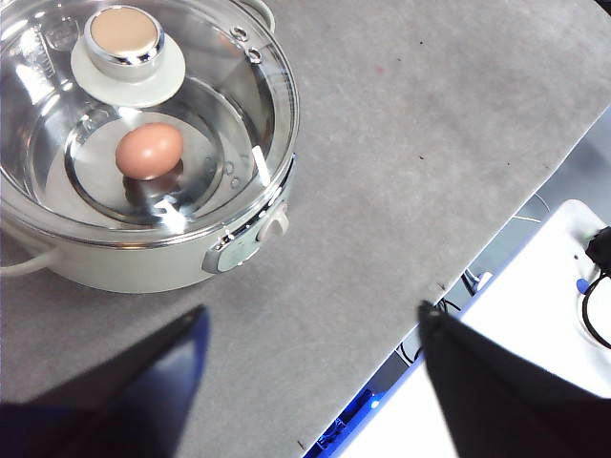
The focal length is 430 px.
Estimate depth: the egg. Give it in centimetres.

35 cm

